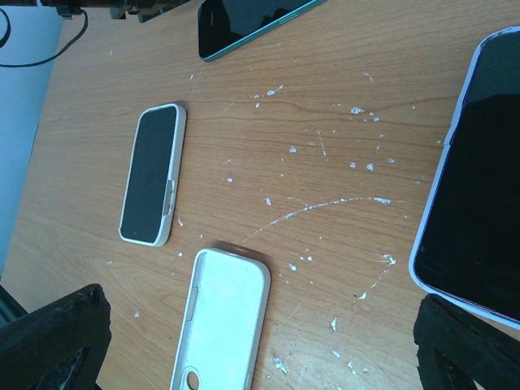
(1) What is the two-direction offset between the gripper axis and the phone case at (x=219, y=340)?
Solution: left by 36 mm and down by 157 mm
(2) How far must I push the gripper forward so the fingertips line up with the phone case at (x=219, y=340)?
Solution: 106 mm
